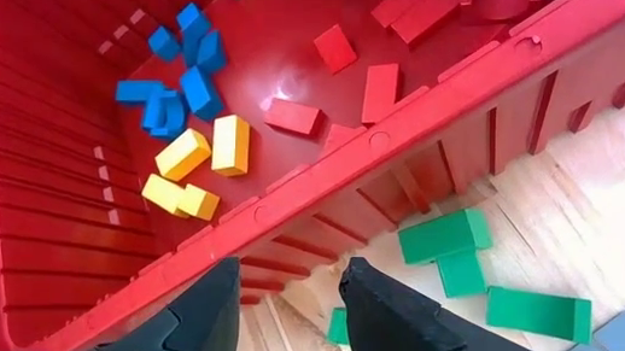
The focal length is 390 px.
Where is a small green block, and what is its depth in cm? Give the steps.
Location: (461, 271)
Edges: (456, 253), (467, 295)
Span in pixels = √((467 - 456)² + (295 - 253)²) = 43 px
Actual span ≈ 3.3 cm
Depth = focal length × actual span / span in pixels = 390 × 3.3 / 43 = 29.9 cm
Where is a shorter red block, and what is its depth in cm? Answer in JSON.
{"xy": [292, 116], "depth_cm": 42.2}
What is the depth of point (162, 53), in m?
0.517
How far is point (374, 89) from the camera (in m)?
0.385
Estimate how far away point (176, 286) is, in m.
0.222
